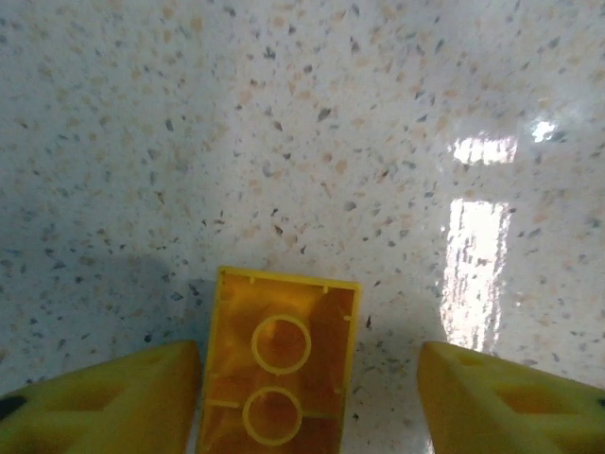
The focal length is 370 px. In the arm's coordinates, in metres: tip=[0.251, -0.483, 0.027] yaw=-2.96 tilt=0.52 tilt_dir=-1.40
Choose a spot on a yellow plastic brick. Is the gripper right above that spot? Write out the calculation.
Yellow plastic brick: at (280, 374)
Going straight down, the gripper lands at: (307, 361)
Error right in the image ≈ -0.006 m
Error up in the image ≈ 0.000 m
Image right, in the arm's axes = (cos(yaw), sin(yaw)) = (cos(-2.96), sin(-2.96)) = (-0.984, -0.181)
Image up, in the arm's axes = (-sin(yaw), cos(yaw)) = (0.181, -0.984)
Move = error right · image right + error up · image up = -0.006 · (-0.984, -0.181) + 0.000 · (0.181, -0.984) = (0.006, 0.001) m
Target = tip + move = (0.251, -0.483) + (0.006, 0.001) = (0.257, -0.482) m
Length of the move = √(0.006² + 0.001²) = 0.006 m
Lined up (within 0.02 m)? 0.006 < 0.02, so yes
